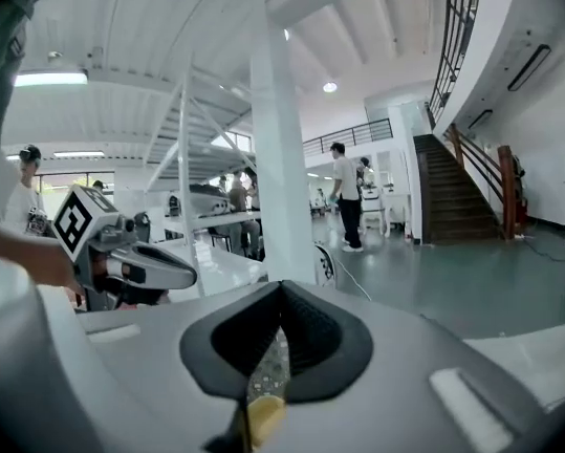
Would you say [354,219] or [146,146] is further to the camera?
[146,146]

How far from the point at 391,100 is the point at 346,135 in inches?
101.62

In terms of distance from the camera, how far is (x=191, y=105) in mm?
882

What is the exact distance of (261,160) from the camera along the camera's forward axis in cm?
90.1

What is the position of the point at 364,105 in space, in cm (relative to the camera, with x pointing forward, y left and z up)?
(488.9, -332.2, 479.5)

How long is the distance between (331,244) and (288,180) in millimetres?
2003

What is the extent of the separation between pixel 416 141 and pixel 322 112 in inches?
162.22

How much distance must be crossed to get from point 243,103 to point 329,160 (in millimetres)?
5991

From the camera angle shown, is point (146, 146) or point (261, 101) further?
point (146, 146)

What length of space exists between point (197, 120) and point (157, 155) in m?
1.009

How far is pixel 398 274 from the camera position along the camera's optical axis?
52.12 inches

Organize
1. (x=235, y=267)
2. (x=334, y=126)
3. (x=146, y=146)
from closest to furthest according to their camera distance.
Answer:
(x=235, y=267) → (x=146, y=146) → (x=334, y=126)

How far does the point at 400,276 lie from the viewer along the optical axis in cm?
127.8

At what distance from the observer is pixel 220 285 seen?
3.165ft

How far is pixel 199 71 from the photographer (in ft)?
1.980

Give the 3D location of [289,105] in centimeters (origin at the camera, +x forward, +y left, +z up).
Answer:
(85.9, -4.7, 78.2)

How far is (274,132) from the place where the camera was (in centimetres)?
81.0

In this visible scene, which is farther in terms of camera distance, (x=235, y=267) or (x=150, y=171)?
(x=150, y=171)

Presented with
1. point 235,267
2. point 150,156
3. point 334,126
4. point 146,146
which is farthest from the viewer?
point 334,126

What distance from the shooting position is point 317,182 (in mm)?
7743

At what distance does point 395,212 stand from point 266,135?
10.534 feet

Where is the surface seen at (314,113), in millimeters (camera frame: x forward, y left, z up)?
(6103, -1489, 5099)

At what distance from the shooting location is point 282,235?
35.34 inches
